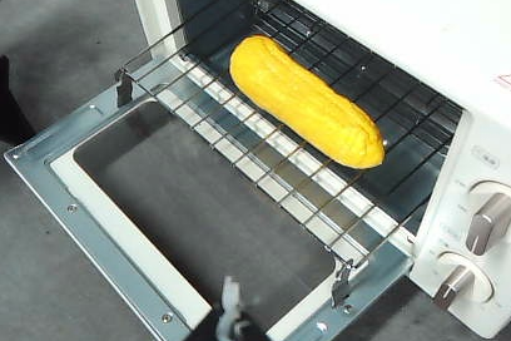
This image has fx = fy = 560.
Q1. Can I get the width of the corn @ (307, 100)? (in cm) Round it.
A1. 4

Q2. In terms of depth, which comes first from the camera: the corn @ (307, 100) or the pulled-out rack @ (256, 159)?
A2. corn

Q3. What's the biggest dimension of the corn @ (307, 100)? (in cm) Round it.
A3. 13

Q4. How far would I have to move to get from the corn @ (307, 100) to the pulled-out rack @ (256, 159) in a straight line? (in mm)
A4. 92

